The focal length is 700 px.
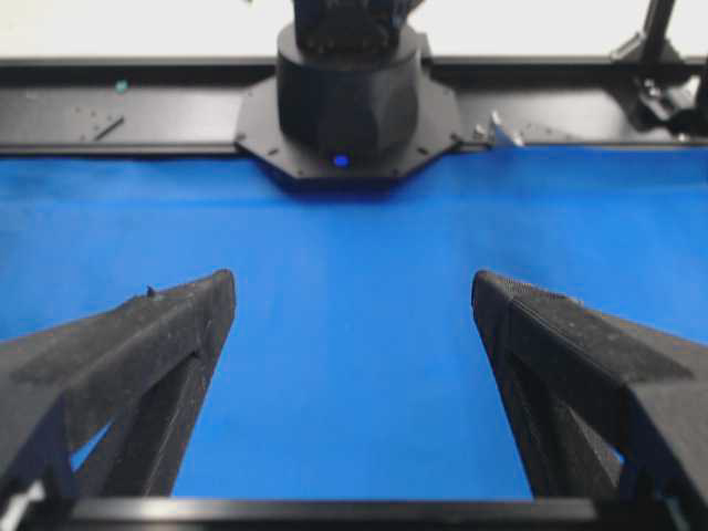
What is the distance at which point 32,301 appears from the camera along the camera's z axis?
506 millimetres

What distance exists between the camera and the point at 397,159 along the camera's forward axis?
596 mm

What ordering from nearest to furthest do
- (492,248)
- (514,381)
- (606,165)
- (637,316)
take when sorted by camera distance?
1. (514,381)
2. (637,316)
3. (492,248)
4. (606,165)

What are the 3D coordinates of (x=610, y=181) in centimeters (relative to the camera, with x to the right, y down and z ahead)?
(22.9, -6.7, 59.9)

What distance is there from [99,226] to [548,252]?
0.356 metres

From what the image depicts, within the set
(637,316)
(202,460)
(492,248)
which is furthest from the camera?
(492,248)

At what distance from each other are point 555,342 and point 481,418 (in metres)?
0.333

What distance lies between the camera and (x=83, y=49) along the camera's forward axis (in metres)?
0.943

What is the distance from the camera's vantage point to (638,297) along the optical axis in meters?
0.508

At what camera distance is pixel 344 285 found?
0.516m

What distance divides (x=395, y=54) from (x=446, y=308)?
0.723 feet

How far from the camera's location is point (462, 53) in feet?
2.561

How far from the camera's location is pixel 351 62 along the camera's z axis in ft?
1.864

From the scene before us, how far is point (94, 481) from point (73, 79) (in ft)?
2.362

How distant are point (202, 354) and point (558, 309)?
2.81 inches

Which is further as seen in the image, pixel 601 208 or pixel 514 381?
pixel 601 208

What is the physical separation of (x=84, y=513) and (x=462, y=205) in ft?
1.687

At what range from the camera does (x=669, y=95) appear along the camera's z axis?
0.703 meters

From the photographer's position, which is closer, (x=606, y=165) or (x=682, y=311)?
(x=682, y=311)

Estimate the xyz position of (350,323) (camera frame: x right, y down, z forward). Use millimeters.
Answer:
(6, 44, 489)

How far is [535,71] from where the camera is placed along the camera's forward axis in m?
0.752

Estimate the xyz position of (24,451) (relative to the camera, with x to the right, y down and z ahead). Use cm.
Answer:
(-4.0, 2.4, 8.9)

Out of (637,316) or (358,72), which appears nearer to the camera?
(637,316)
